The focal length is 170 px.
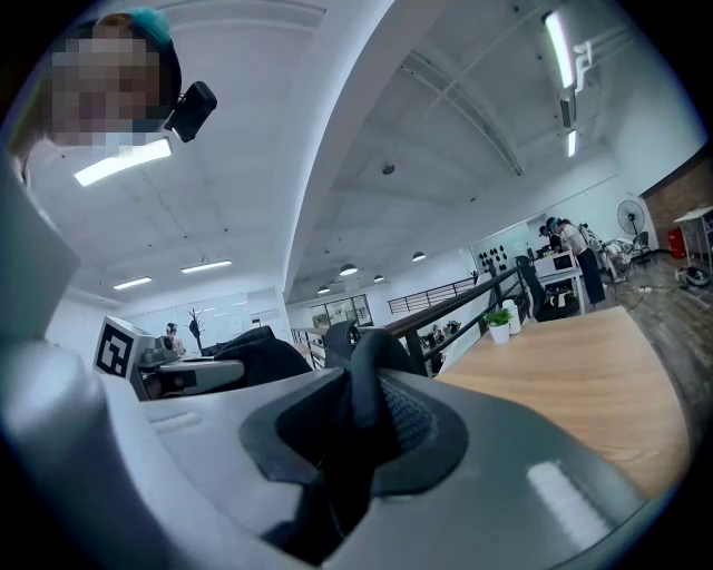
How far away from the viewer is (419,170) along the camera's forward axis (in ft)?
10.795

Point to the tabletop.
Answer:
(578, 379)

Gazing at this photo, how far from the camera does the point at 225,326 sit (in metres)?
3.986

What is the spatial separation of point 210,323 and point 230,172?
398.4 centimetres

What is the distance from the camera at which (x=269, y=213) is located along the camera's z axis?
3.539m

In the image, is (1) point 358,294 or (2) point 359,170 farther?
(1) point 358,294

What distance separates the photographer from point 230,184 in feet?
7.870

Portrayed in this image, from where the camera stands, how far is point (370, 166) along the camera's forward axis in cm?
294.2

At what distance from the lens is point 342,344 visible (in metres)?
0.772

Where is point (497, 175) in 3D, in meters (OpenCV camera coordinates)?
(4.141, -3.256, 3.577)

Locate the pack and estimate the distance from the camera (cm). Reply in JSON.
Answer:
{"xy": [253, 356], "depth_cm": 19.0}

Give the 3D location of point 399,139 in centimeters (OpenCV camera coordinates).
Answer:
(75.2, -260.3, 240.5)

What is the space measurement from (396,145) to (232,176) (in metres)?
3.008

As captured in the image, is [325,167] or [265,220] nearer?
[325,167]

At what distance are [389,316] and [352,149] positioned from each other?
18.397 ft

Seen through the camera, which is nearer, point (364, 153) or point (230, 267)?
point (364, 153)

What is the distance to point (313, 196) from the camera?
1.389 metres

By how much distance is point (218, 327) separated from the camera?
389.6 cm

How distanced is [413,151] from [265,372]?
3959 millimetres
